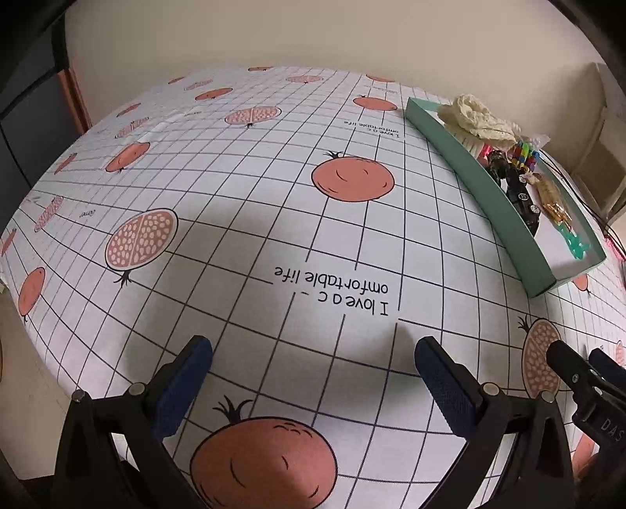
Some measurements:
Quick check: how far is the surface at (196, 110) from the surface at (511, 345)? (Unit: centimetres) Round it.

46 cm

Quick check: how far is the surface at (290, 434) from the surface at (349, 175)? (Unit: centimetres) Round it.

19 cm

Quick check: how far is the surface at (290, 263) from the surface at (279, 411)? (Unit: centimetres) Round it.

8 cm

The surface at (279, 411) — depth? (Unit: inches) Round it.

4 in

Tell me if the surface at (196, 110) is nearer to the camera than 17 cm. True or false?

False

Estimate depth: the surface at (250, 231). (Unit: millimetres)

154 mm

